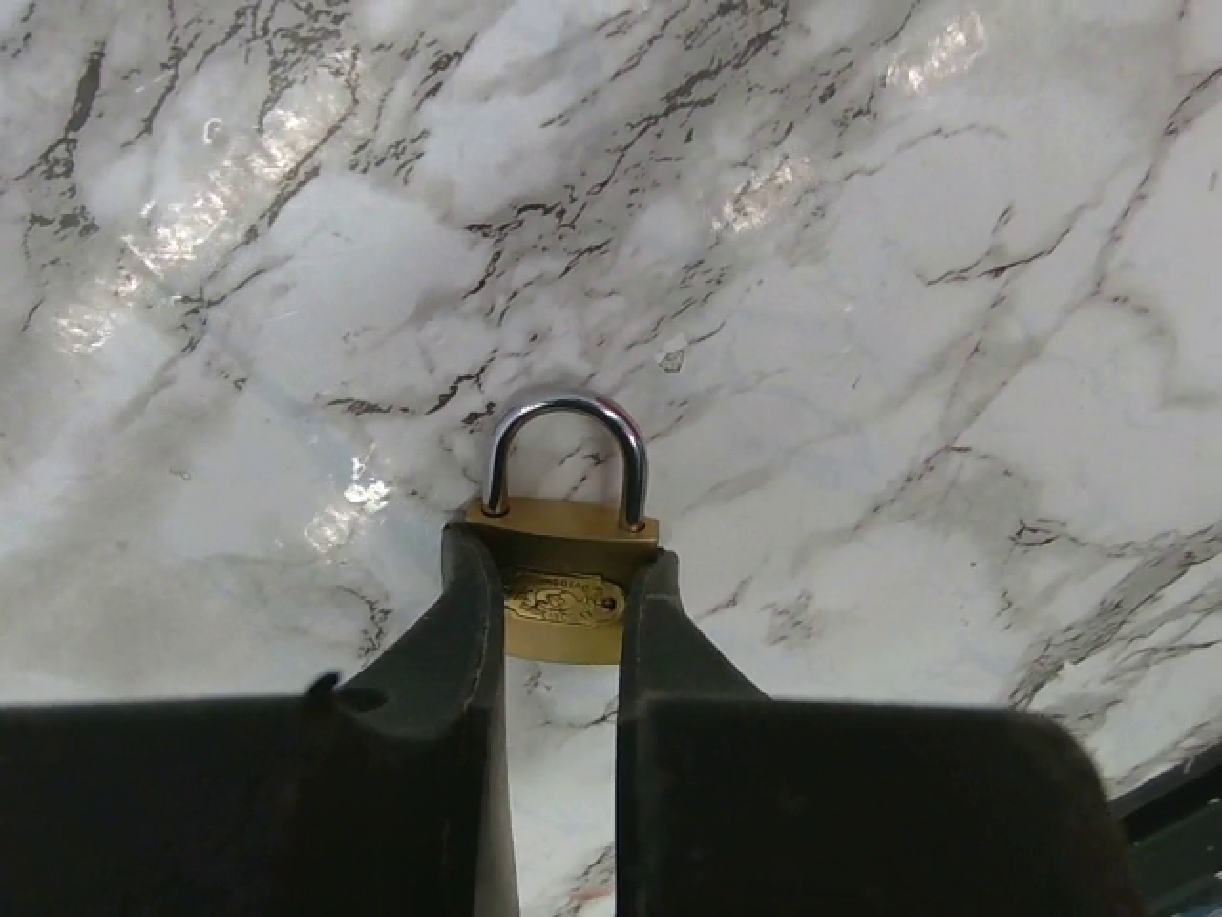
1. If this photo were flipped upside down, would the brass padlock near 566,554 appear below the steel shackle near 537,402?
[1] no [2] yes
1
2. Which is nearer to bumping into the top border of the picture: the steel shackle near 537,402 or the brass padlock near 566,554?
[1] the brass padlock [2] the steel shackle
2
